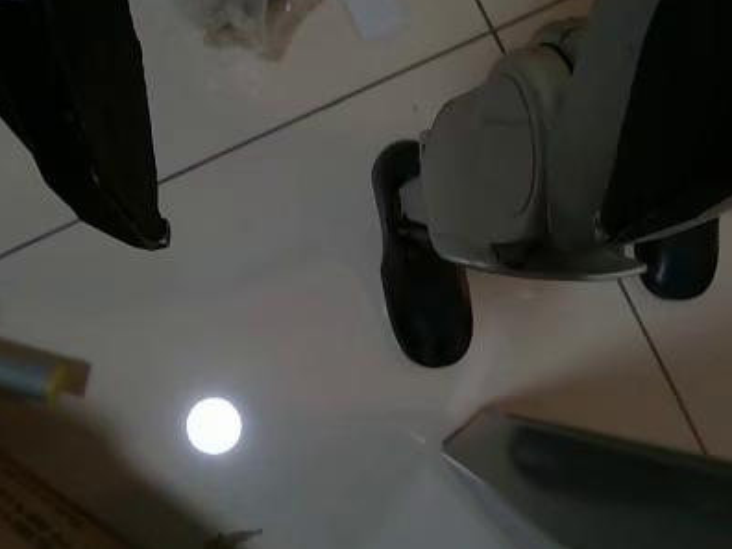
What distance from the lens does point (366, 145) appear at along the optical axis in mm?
635

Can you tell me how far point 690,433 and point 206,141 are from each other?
48.8 centimetres

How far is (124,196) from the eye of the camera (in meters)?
0.095

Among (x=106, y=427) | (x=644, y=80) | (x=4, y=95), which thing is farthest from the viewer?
(x=106, y=427)

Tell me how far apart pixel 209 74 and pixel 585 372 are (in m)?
0.411

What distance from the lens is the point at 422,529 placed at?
61.3 cm

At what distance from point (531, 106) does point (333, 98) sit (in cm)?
36.0

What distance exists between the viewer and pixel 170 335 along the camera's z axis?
61.3 centimetres

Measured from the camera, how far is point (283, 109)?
0.632m

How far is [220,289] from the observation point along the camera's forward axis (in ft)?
2.031

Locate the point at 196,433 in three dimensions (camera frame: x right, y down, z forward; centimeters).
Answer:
(-14.4, 13.5, 60.7)

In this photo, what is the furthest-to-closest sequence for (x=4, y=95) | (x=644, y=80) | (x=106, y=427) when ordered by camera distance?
(x=106, y=427), (x=644, y=80), (x=4, y=95)

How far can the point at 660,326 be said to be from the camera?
2.133ft

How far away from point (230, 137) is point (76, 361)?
230mm

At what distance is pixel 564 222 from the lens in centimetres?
28.8

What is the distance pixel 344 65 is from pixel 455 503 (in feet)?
1.265

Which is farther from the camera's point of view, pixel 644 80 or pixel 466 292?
pixel 466 292

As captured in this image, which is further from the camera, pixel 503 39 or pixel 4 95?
pixel 503 39

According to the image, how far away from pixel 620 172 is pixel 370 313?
0.521 m

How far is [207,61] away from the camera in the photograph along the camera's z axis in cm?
62.9

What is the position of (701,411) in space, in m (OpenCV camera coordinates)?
(0.291, 0.120, 0.645)

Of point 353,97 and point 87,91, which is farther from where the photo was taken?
point 353,97

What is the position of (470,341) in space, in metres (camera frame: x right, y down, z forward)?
(0.087, 0.057, 0.621)
